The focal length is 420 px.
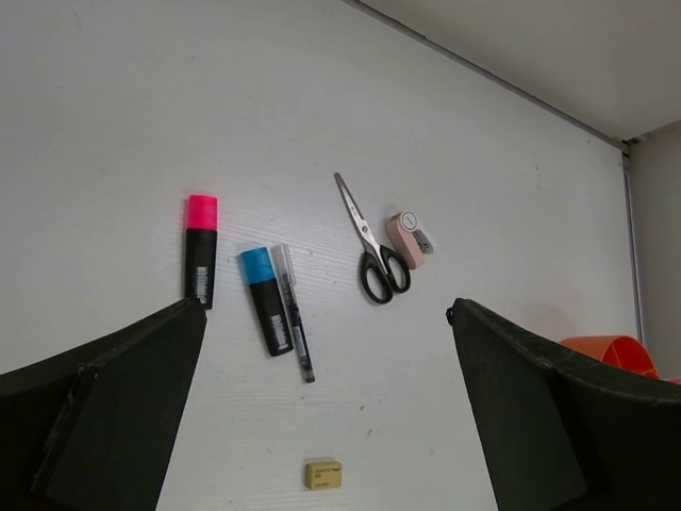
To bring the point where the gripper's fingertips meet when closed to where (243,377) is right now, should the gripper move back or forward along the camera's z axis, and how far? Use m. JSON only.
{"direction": "forward", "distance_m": 0.236}

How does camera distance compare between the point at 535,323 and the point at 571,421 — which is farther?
the point at 535,323

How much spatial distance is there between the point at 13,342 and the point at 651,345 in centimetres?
95.4

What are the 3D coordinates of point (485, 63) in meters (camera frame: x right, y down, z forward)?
(0.220, -0.307, 0.641)

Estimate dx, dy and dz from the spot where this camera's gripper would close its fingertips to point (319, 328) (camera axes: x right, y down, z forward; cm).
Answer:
(-1.9, 5.3, 28.2)

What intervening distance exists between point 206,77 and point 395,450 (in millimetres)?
438

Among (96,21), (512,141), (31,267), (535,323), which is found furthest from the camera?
(512,141)

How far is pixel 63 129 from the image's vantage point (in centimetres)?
34.7

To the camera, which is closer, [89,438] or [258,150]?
[89,438]

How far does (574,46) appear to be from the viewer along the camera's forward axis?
59.7cm

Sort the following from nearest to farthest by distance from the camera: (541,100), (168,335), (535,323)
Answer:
(168,335) → (535,323) → (541,100)

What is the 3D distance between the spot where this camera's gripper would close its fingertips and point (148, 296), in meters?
0.27

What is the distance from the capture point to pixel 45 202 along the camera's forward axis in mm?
332

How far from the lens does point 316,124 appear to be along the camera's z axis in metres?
0.47

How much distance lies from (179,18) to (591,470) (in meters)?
0.49

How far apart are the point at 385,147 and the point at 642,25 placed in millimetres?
393

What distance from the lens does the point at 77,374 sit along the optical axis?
82mm

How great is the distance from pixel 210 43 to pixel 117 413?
1.411ft

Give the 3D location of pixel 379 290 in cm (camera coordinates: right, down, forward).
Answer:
(4.0, 3.3, 47.4)

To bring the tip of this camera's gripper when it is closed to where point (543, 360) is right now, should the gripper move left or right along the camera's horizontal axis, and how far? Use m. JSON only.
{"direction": "right", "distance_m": 0.048}

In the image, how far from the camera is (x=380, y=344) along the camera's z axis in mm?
464

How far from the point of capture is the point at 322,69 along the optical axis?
1.608 feet

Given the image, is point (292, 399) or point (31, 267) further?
point (292, 399)

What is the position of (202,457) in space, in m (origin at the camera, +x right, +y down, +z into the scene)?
(-0.122, 0.169, 0.357)

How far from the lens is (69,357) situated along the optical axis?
92mm

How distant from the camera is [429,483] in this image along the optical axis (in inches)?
18.31

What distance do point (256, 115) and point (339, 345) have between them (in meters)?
0.26
